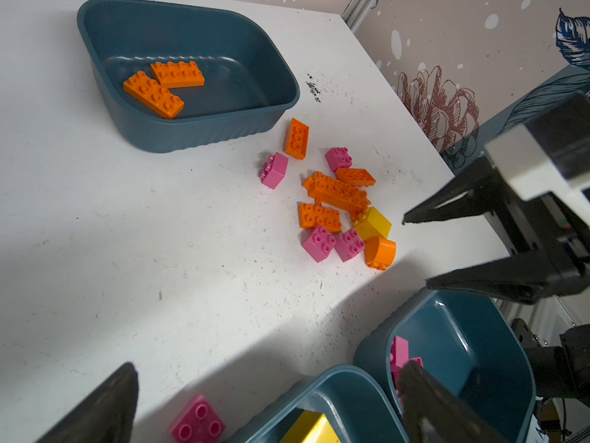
[INFO] the single pink brick at <196, 426>–the spot at pixel <381, 183> distance (cm): 43.5
[INFO] farther object (the single pink brick at <196, 426> | the spot at pixel <381, 183>): spot at pixel <381, 183>
[INFO] the spot at pixel <372, 290> camera distance (cm): 38.9
[INFO] distance camera to the spot at pixel <451, 3> (cm): 62.0
[INFO] nearer item, the spot at pixel <4, 69> vs the spot at pixel <7, 252>: spot at pixel <7, 252>
[INFO] the spot at pixel <4, 69> ↔ the spot at pixel <402, 373> distance (cm): 41.2
